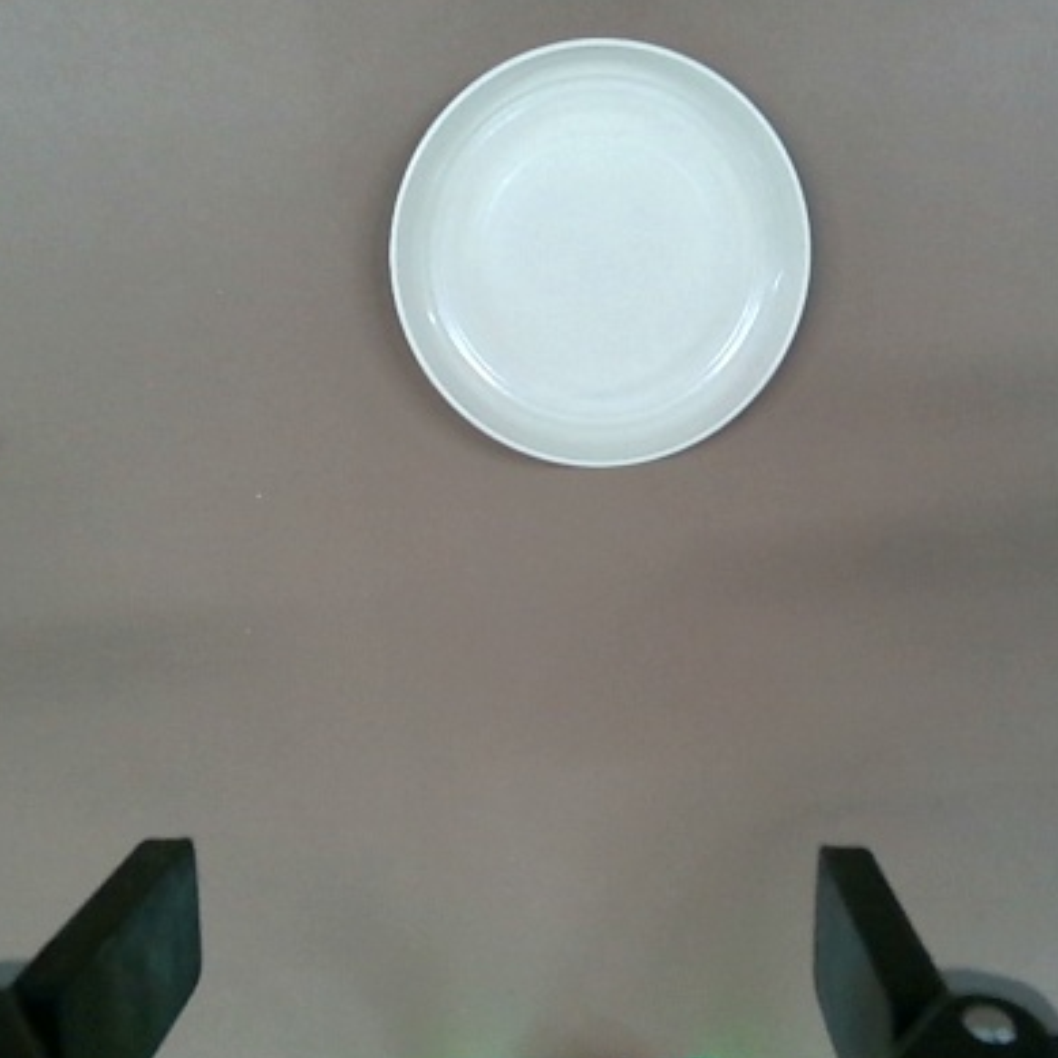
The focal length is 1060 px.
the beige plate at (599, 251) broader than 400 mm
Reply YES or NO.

NO

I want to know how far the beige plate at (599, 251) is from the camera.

0.511 m

